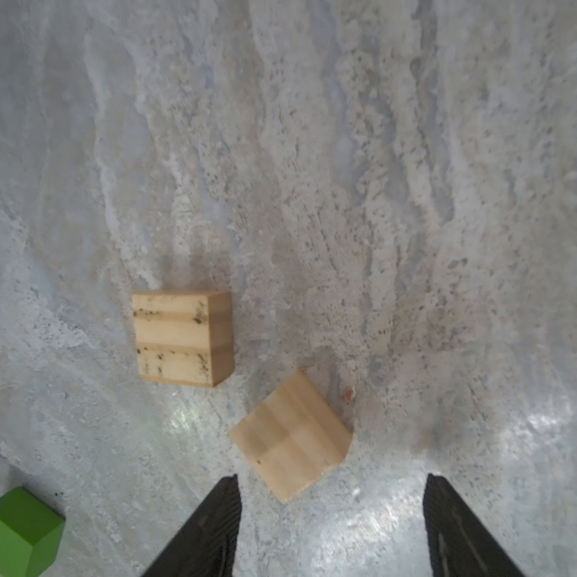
> If the image were flipped only top to bottom, which side of the plain tan block at [292, 434] would the speckled tan block at [182, 337] be on, left or right?
[1] right
[2] left
[2] left
> If the gripper moved right, as seen from its wrist camera, would that carry it toward the speckled tan block at [182, 337]?
[1] no
[2] yes
[1] no
